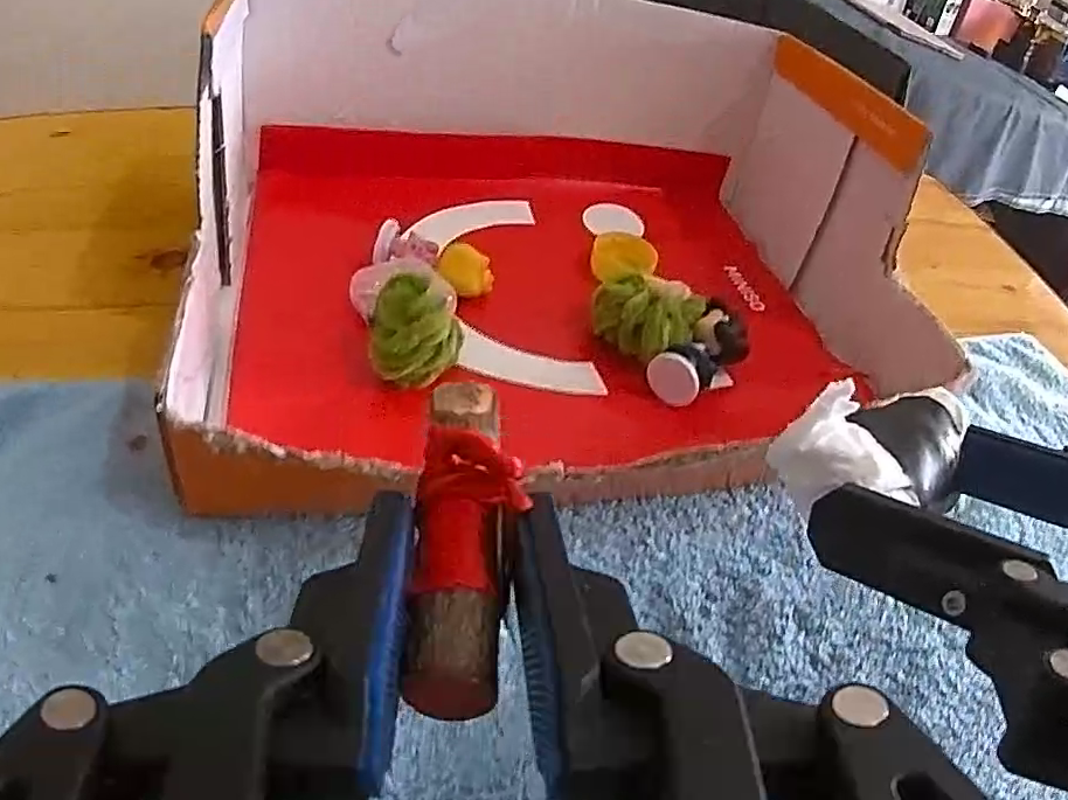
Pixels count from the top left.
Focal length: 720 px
With pixel columns counted from the left edge, is the centre column minus the box at (340, 78)'s column negative or positive? Positive
To centre the box at (340, 78) in view, should the wrist camera pan right or left? Left
